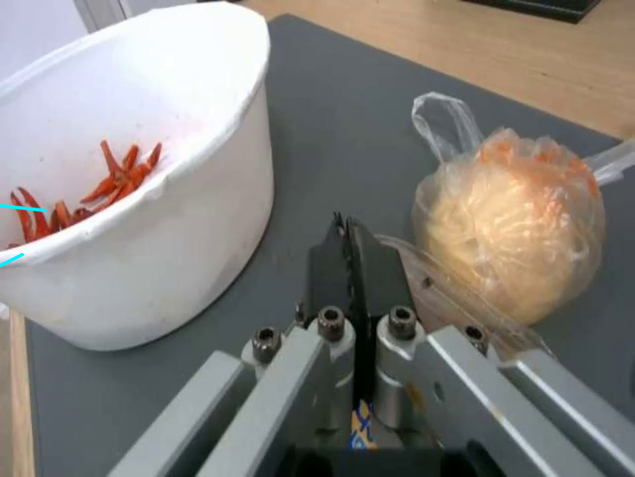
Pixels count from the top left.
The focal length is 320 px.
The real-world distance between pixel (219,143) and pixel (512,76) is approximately thirty centimetres.
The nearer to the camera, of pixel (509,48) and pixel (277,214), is pixel (277,214).
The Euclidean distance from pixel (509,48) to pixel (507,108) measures ten centimetres.
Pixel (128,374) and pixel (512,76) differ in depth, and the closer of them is pixel (128,374).
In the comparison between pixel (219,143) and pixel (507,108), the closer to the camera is pixel (219,143).
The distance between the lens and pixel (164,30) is twenty-nine centimetres.
